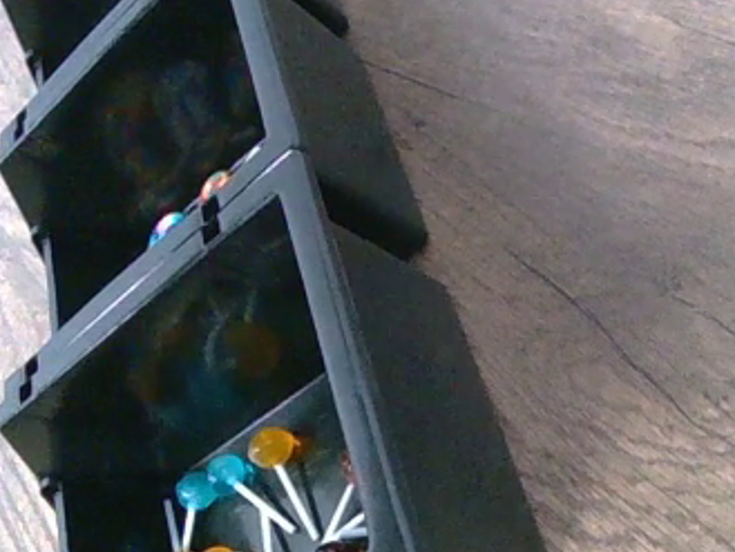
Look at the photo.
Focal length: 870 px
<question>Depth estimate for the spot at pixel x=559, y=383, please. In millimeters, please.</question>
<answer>252 mm</answer>
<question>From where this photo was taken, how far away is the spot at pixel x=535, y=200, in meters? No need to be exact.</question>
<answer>0.28 m</answer>
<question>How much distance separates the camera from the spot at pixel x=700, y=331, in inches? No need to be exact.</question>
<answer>9 in</answer>
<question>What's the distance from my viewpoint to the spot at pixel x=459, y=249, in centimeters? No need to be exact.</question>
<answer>29 cm</answer>
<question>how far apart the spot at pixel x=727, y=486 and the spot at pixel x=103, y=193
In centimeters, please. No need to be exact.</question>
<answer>28 cm</answer>
